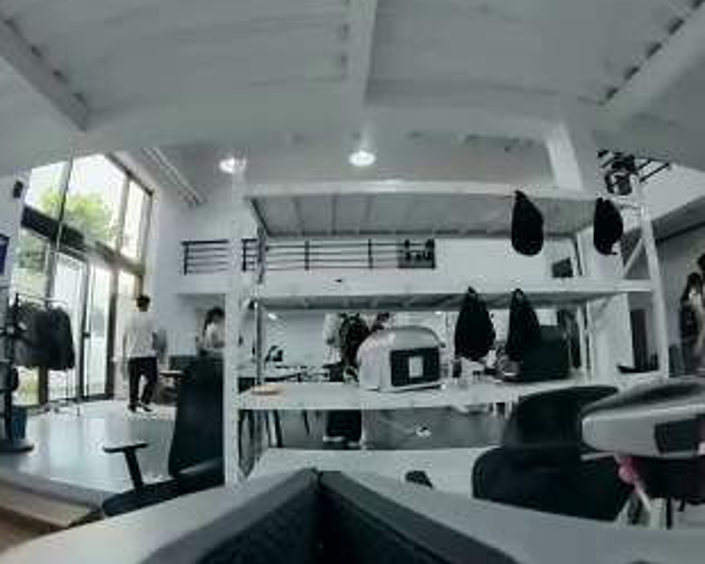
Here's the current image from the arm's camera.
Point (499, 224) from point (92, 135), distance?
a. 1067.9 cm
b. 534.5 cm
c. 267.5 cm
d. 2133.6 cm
c.

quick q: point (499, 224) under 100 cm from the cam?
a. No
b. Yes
a.

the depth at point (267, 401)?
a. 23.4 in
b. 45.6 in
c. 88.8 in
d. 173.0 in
b.

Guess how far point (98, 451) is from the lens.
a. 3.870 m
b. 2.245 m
b.

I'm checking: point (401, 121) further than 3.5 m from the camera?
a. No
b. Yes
a.

